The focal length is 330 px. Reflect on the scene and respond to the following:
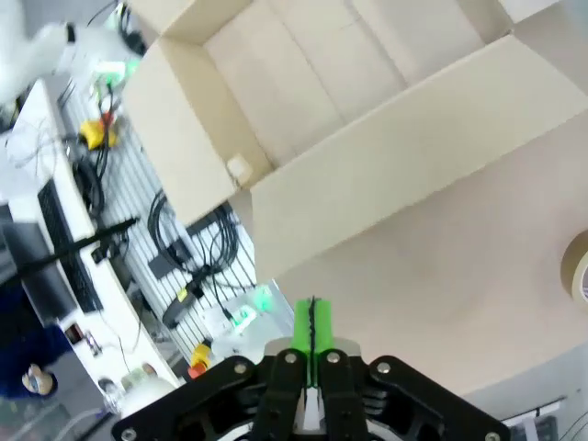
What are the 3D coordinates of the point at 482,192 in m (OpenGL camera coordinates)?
(0.246, 0.048, -0.379)

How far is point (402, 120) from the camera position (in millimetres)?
276

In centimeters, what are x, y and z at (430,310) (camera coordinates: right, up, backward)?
(20.2, -12.1, -45.1)

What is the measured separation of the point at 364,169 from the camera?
27.6 cm

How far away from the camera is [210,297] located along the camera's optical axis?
778 millimetres

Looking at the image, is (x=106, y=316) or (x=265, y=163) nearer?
(x=265, y=163)

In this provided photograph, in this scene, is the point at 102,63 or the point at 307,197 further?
the point at 102,63

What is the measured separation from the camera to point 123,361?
92.6 centimetres

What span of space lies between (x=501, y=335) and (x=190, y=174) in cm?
51.3

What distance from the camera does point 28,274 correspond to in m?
0.439

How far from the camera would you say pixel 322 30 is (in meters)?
0.388

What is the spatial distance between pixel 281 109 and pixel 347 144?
17.2 centimetres

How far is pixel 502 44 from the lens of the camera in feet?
0.775

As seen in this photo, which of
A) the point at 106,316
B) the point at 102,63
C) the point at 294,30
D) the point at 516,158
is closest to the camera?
the point at 516,158

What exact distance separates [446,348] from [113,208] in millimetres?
880

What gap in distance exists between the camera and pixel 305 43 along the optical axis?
40.3 centimetres

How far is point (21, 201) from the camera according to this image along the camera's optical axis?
946 mm

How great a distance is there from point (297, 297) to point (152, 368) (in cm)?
64.8

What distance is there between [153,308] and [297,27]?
820mm

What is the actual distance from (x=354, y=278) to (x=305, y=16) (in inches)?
15.19

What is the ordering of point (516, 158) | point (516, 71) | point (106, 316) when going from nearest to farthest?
point (516, 71) < point (516, 158) < point (106, 316)

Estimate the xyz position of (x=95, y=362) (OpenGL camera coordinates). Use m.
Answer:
(-0.755, -0.505, -1.008)

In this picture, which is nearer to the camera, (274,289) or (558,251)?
(558,251)
